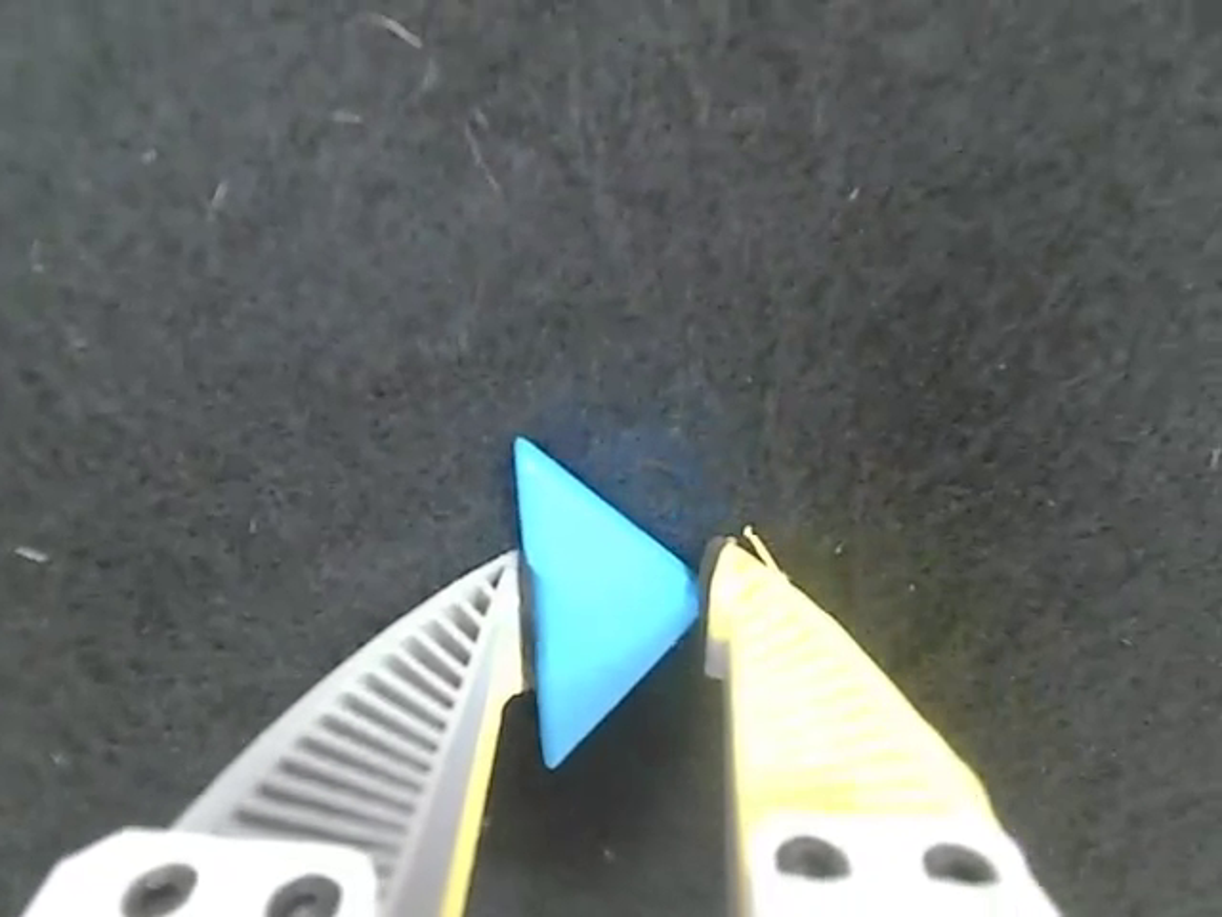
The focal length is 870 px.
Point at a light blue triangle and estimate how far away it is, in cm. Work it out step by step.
Location: (589, 595)
Edges: (523, 604), (698, 588)
Size in the image = sqrt((698 - 523)^2 + (604 - 588)^2) = 176 px
Real size: about 2.3 cm
Distance = focal length * real size / size in the image = 870 * 2.3 / 176 = 11.4 cm
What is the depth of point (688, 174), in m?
0.10
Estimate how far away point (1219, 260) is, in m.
0.11
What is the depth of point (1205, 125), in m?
0.10
